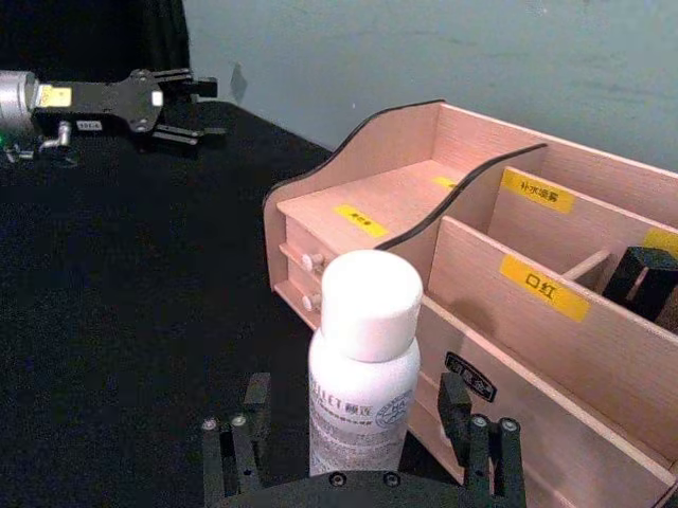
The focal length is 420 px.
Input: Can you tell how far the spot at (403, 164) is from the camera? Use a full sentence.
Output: From the viewpoint of this photo, the spot at (403, 164) is 38.5 centimetres away.
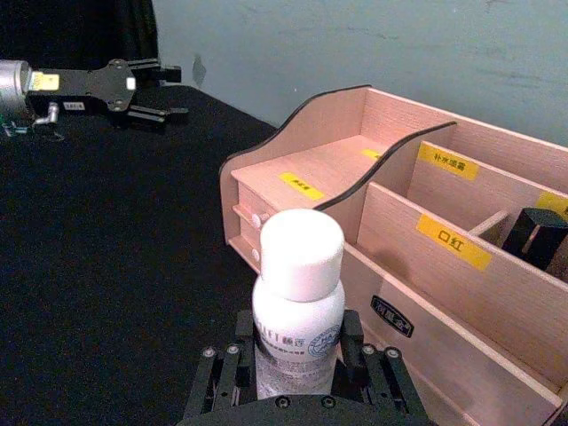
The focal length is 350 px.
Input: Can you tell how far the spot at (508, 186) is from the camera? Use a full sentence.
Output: From the viewpoint of this photo, the spot at (508, 186) is 24.2 centimetres away.
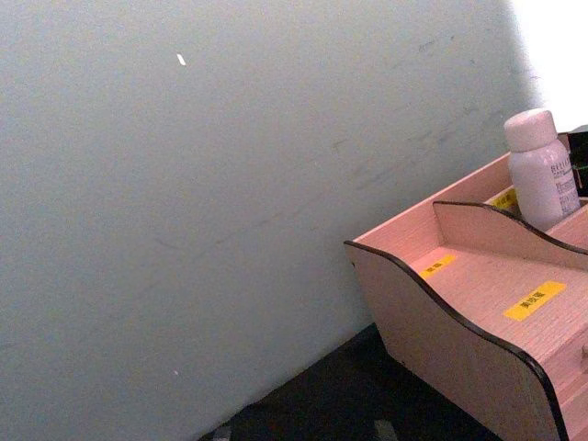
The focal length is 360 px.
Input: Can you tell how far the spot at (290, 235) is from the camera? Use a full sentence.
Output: From the viewpoint of this photo, the spot at (290, 235) is 48.1 centimetres away.
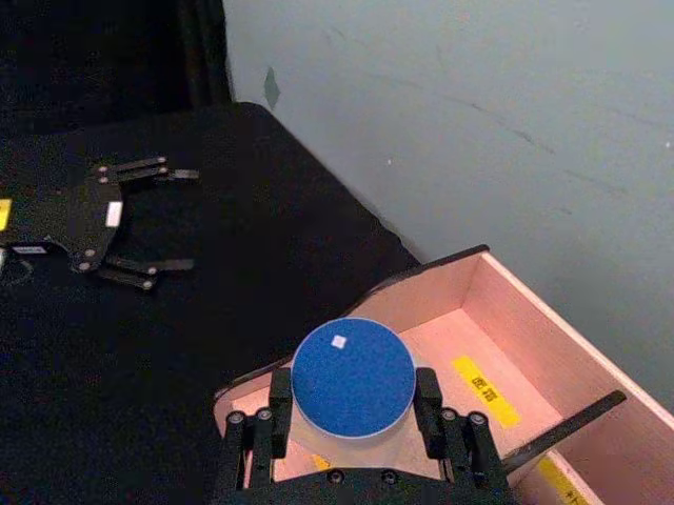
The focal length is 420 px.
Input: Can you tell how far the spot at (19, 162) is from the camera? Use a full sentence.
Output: From the viewpoint of this photo, the spot at (19, 162) is 59.6 centimetres away.
